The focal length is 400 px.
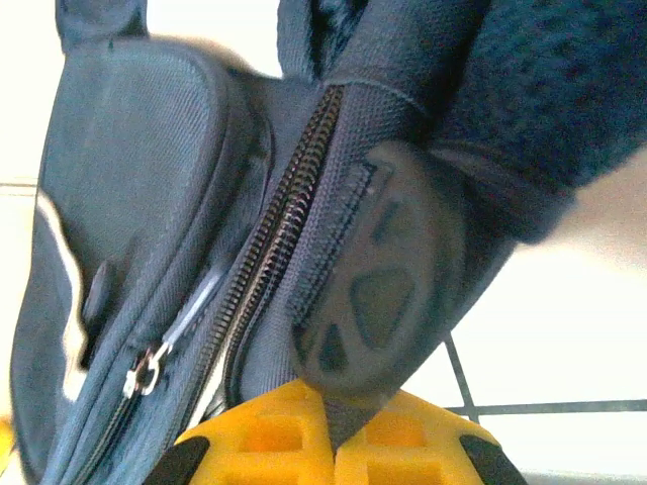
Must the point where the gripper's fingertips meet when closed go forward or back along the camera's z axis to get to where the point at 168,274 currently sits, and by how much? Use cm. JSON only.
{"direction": "forward", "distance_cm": 4.4}

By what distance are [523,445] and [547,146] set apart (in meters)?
0.092

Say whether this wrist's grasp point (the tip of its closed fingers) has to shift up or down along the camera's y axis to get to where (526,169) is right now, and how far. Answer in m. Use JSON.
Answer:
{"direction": "up", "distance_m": 0.051}

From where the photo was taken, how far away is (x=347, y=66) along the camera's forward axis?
9.3cm

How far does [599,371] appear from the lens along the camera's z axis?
0.354ft

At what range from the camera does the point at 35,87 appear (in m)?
0.511

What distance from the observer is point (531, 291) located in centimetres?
11.8

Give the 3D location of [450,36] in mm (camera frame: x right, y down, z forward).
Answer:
(28, -46, 87)

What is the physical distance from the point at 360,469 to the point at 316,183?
0.206ft

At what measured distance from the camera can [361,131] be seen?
0.299 ft

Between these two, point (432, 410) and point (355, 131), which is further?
point (355, 131)

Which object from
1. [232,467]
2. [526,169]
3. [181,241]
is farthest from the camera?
[181,241]

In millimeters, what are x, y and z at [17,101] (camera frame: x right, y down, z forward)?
(-411, -196, 532)

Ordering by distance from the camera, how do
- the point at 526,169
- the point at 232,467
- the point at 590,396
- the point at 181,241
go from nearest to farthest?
the point at 232,467 < the point at 526,169 < the point at 590,396 < the point at 181,241

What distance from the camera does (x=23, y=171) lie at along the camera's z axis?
69.8cm

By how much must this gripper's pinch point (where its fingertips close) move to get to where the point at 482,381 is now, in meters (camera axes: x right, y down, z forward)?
(0.050, 0.010, 0.037)

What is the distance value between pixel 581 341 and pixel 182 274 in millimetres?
125

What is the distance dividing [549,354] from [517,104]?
0.243 ft

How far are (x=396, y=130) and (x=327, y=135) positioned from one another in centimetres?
1.7

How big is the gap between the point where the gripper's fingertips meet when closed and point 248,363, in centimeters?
3.1

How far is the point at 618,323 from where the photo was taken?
0.104 metres

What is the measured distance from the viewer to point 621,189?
0.335ft

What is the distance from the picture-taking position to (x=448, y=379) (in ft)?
0.458

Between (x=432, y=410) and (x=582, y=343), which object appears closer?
(x=432, y=410)

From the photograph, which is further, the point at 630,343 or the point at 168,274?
the point at 168,274

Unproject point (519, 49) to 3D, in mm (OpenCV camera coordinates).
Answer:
(40, -41, 81)

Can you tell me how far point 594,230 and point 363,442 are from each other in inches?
3.45
